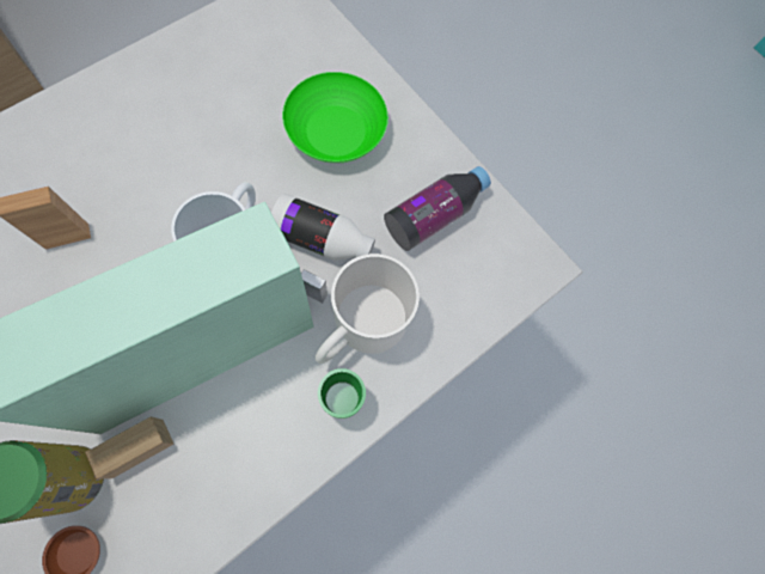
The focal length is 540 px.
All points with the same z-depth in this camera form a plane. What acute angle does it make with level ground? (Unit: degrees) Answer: 19°
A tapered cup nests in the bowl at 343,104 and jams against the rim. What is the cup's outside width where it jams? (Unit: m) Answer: 0.130 metres
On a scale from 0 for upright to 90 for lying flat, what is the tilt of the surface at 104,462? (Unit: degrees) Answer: 90°
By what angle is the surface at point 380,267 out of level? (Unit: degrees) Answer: 89°
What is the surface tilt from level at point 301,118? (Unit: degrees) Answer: 38°
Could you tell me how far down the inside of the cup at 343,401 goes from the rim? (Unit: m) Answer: 0.051 metres
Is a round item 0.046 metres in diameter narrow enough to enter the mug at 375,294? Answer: Yes
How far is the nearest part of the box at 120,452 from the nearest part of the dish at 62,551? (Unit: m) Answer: 0.047 metres
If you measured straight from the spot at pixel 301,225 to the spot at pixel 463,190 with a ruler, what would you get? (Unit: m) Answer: 0.194 metres
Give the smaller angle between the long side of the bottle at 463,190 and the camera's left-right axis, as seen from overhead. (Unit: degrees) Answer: 36°
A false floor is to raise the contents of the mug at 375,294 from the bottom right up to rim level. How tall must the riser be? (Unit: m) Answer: 0.088 metres
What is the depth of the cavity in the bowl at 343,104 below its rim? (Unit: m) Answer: 0.033 metres
